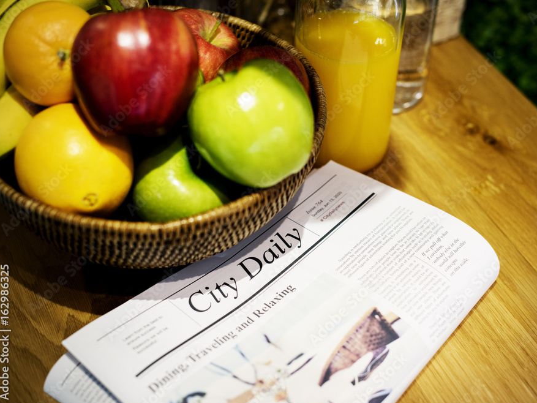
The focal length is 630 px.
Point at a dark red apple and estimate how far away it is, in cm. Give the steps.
Position in the image: (135, 71)
Edge pixels: (105, 135), (164, 10)
Span in pixels = sqrt((164 - 105)^2 + (135 - 10)^2) = 138 px
Actual span: about 8.2 cm
Depth = focal length * actual span / span in pixels = 630 * 8.2 / 138 = 37.4 cm
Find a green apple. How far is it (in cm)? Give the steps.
Position in the image: (253, 123)
Edge pixels: (200, 86), (307, 161)
Span in pixels = sqrt((307 - 200)^2 + (161 - 86)^2) = 131 px
Actual span: about 7.9 cm
Depth = focal length * actual span / span in pixels = 630 * 7.9 / 131 = 38.0 cm
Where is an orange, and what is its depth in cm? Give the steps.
Position in the image: (73, 163)
Edge pixels: (21, 135), (127, 193)
Span in pixels = sqrt((127 - 21)^2 + (193 - 135)^2) = 121 px
Actual span: about 7.4 cm
Depth = focal length * actual span / span in pixels = 630 * 7.4 / 121 = 38.5 cm
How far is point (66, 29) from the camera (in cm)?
38.6
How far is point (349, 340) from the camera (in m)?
0.397
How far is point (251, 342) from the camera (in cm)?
39.8
